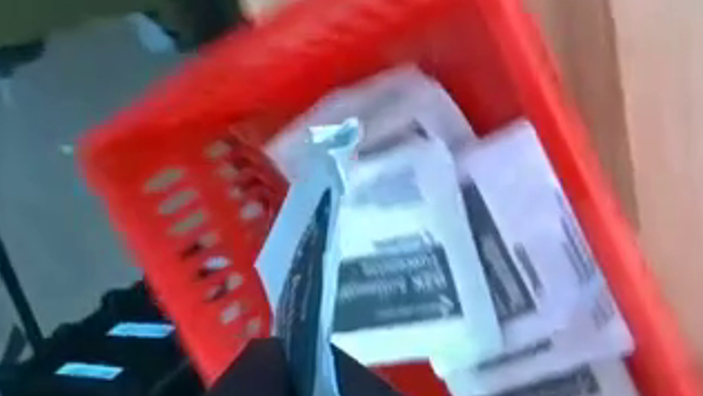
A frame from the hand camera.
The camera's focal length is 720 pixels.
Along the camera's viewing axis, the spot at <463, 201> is 19cm out.
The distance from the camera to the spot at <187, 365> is 33cm.
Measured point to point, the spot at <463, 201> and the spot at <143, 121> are 8cm apart.
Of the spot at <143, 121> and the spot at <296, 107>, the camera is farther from the spot at <296, 107>.
